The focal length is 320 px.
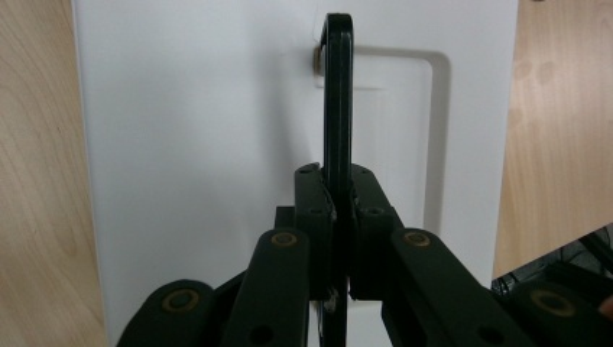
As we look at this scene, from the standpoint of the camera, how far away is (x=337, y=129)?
3.55 inches

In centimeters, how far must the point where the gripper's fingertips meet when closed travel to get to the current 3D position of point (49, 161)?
17.4

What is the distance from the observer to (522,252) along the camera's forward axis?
292 mm

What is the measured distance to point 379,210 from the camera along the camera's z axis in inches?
3.18

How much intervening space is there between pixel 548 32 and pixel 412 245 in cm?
29.8

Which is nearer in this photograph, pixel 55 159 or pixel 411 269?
pixel 411 269

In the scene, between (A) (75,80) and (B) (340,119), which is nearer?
(B) (340,119)

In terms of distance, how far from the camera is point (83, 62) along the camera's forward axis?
0.576 feet

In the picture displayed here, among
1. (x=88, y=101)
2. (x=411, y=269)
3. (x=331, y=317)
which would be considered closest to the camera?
(x=411, y=269)

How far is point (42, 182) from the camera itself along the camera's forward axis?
0.18 meters

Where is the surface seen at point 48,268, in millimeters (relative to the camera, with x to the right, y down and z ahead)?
(-157, 58, 190)

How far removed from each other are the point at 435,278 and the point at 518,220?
11.12 inches

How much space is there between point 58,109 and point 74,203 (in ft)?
0.18

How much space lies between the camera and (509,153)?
0.27 metres

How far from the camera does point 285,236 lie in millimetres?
75

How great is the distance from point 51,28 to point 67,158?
73mm

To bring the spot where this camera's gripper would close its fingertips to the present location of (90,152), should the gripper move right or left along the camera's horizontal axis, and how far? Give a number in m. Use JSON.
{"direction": "left", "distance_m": 0.135}

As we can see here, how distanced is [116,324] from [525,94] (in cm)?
35.8

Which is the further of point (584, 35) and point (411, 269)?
point (584, 35)

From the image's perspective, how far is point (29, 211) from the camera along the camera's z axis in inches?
7.23

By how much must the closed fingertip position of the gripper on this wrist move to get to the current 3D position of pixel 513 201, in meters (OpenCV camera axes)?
(0.178, 0.019, 0.168)

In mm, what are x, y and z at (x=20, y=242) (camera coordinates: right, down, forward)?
(-169, 41, 185)

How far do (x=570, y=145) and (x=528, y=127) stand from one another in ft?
0.18

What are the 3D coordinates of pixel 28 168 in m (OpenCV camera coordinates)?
(-0.161, -0.003, 0.181)

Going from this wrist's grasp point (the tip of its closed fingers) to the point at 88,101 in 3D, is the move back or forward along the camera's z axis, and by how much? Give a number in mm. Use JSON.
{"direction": "forward", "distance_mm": 66}

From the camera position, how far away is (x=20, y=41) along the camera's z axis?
172mm

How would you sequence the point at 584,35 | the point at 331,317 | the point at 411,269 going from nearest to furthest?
the point at 411,269
the point at 331,317
the point at 584,35
